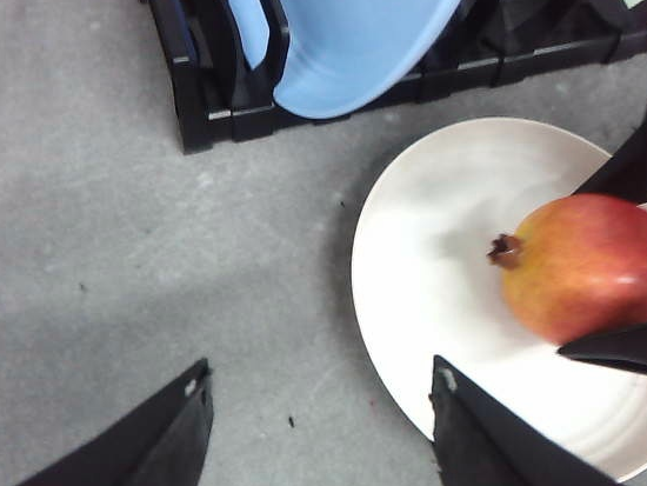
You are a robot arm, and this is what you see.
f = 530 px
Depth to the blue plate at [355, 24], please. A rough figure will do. 276 mm
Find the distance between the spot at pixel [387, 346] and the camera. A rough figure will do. 277 mm
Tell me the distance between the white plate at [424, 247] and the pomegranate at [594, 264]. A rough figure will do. 103 mm
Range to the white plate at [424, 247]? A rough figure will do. 310 mm
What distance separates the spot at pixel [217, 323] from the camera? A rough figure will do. 280 mm
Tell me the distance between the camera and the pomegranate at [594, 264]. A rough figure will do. 222 mm
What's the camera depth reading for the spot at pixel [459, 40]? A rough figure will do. 321 mm
